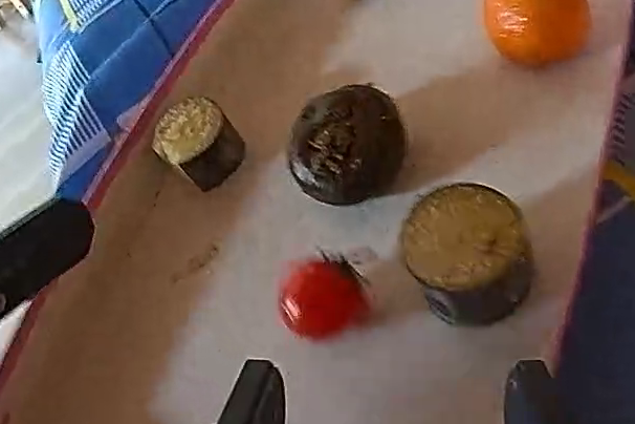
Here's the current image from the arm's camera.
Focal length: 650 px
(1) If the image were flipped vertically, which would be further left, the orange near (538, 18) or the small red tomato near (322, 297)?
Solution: the small red tomato
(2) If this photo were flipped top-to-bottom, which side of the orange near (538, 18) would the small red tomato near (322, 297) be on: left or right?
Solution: left
